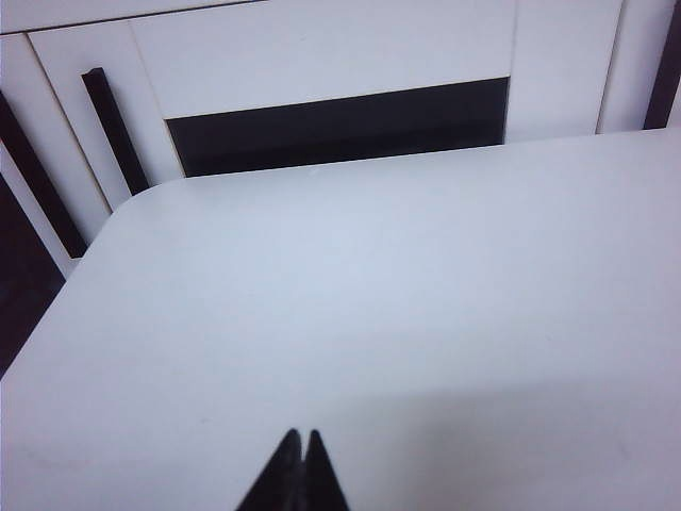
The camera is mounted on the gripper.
Looking at this photo, what's the depth of pixel (55, 135) (millimeters)? Digits only.
366
Quick one: how much further out is pixel (462, 38) than pixel (153, 298) (millimeters)? Digits only.
74
What depth would a depth sensor at the camera report for pixel (527, 273) (millimeters)? Digits only.
253
